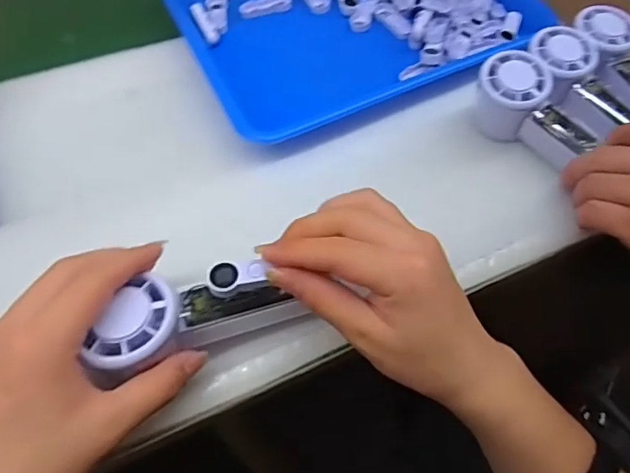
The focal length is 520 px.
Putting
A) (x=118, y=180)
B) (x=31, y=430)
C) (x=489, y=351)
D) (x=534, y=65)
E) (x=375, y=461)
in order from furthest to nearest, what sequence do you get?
(x=375, y=461) → (x=118, y=180) → (x=534, y=65) → (x=489, y=351) → (x=31, y=430)

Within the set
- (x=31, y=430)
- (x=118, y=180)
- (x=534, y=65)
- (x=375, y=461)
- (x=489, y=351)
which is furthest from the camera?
(x=375, y=461)

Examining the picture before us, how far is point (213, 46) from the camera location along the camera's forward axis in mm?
496

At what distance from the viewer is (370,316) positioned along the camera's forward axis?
0.940 ft

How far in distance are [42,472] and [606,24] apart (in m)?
0.51

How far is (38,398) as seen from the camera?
0.27 meters

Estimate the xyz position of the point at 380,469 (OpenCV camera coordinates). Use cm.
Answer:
(11.7, 38.7, 88.9)

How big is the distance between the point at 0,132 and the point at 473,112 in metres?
0.40

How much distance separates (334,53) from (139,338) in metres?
0.32

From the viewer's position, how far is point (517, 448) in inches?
11.94

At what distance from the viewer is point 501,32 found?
1.589 feet

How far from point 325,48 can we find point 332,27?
0.03m

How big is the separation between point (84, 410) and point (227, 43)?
35.0cm

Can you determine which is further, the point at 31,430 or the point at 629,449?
the point at 629,449

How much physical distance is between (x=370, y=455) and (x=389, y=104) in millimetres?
662

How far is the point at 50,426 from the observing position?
10.47 inches

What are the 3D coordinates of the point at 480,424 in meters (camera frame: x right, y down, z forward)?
(0.099, 0.111, 0.304)

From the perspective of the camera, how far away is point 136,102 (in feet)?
1.58

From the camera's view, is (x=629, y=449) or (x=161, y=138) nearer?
(x=629, y=449)

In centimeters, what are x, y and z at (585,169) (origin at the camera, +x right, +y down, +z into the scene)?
(19.8, -4.9, 34.9)

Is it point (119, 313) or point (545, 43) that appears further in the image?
point (545, 43)

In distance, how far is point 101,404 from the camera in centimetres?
28.2

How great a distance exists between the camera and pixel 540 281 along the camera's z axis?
2.099 ft
